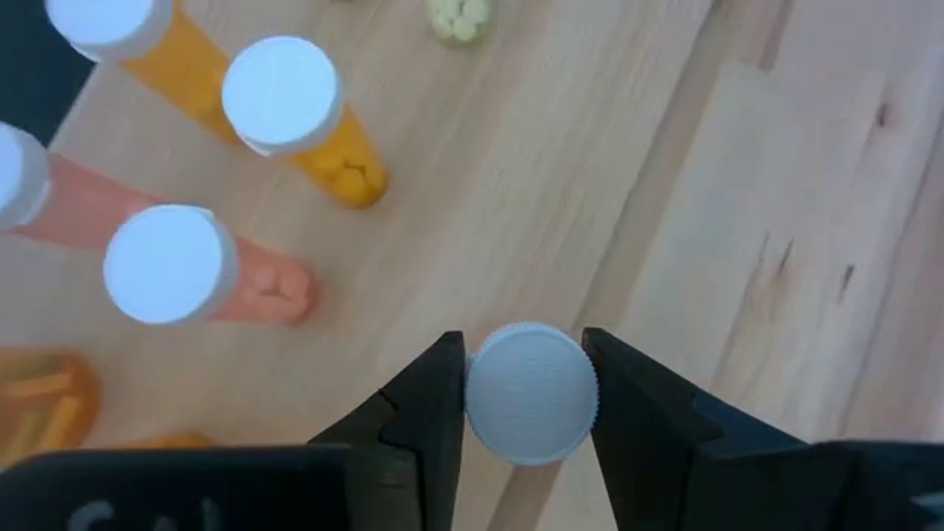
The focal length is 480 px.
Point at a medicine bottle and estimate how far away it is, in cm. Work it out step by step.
Position in the image: (531, 394)
Edge pixels: (531, 322), (531, 465)
Apparent size = 465 - 322 = 143 px
Real size ≈ 2.7 cm
Depth = focal length × real size / apparent size = 480 × 2.7 / 143 = 9.1 cm
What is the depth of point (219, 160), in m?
0.170
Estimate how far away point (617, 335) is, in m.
0.203
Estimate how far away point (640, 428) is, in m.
0.074
